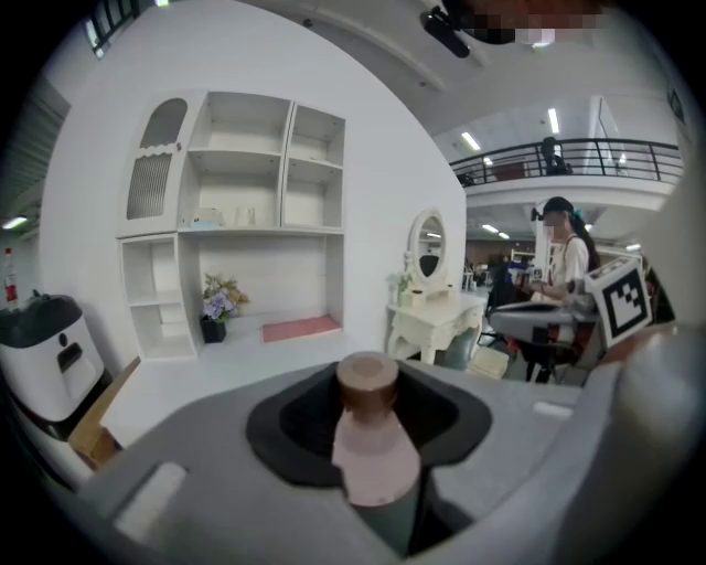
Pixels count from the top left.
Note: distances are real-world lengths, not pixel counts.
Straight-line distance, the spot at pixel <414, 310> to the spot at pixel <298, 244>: 87.6 centimetres.
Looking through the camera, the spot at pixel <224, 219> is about 64.4 centimetres away.
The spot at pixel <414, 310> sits 113.5 centimetres from the camera.
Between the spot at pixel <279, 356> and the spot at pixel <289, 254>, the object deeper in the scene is the spot at pixel <289, 254>.
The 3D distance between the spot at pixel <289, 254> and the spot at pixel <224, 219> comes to 37.5 centimetres.
